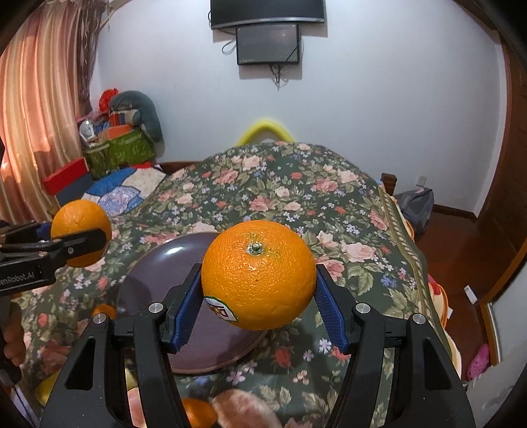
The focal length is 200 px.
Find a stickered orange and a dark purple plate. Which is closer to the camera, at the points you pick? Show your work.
Stickered orange: pixel (259, 271), depth ~ 8.8 cm
Dark purple plate: pixel (216, 343), depth ~ 16.5 cm
Comparison: 8.8 < 16.5
Closer: stickered orange
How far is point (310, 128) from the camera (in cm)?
124.1
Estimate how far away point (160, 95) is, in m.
1.273
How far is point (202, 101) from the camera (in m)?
1.267
